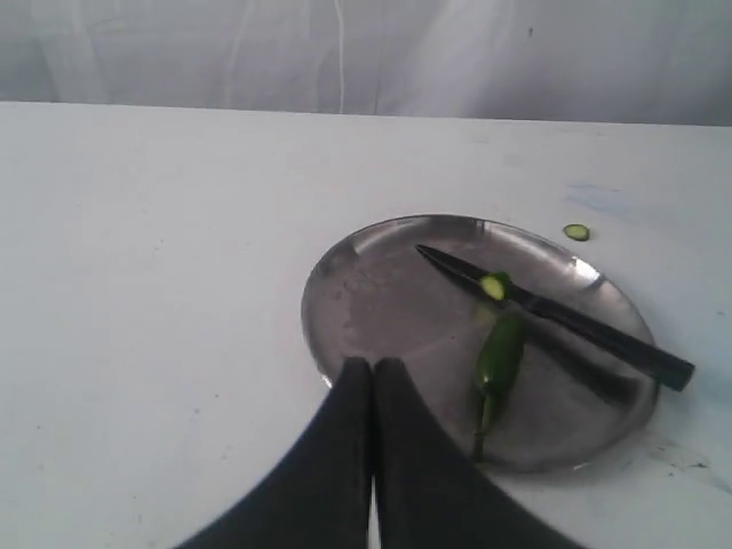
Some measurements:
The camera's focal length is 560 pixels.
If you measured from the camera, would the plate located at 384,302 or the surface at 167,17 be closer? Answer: The plate located at 384,302 is the nearer one.
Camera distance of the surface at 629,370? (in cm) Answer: 38.8 centimetres or so.
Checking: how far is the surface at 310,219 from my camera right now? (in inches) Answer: The depth is 20.2 inches.
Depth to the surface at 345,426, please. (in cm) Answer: Approximately 8.7 centimetres.
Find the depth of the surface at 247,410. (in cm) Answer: I'd say 33.4 centimetres.
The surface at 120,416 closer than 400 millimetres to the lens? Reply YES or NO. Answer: YES
